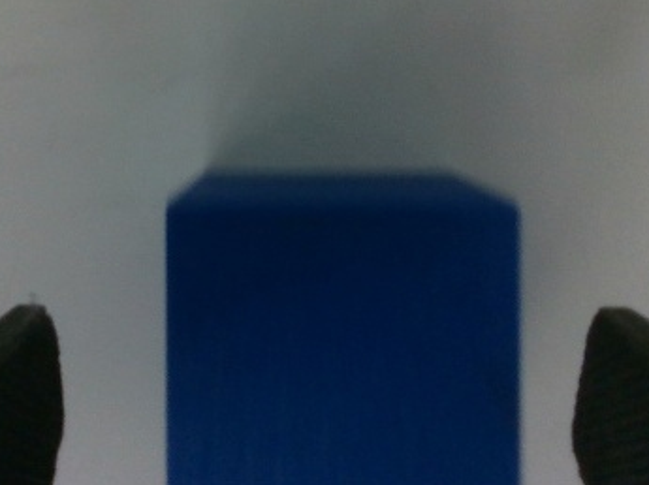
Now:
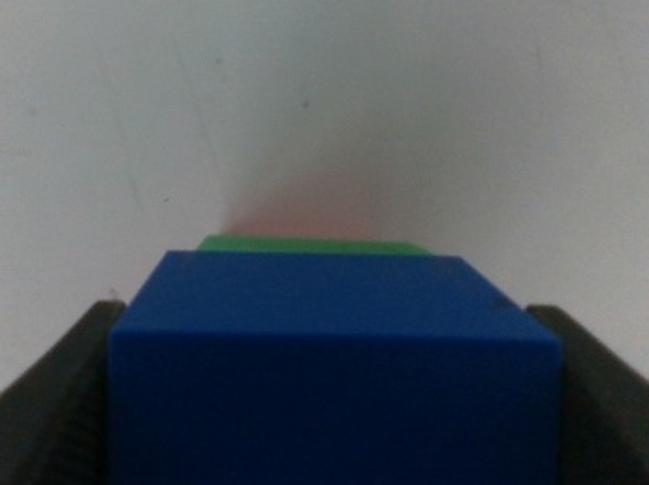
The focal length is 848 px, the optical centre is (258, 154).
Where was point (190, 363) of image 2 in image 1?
moved
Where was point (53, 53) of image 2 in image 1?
out of view
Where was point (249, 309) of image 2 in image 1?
on the gripper
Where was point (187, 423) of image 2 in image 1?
moved
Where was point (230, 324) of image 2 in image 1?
on the gripper
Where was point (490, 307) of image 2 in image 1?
on the gripper
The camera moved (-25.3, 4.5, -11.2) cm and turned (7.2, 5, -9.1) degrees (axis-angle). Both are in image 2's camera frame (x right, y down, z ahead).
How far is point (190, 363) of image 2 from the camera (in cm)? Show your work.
In image 1: it moved, so can't triangulate
Depth ≈ 10.2 cm
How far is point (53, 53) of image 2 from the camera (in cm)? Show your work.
In image 1: out of view, so can't triangulate
Depth ≈ 25.2 cm
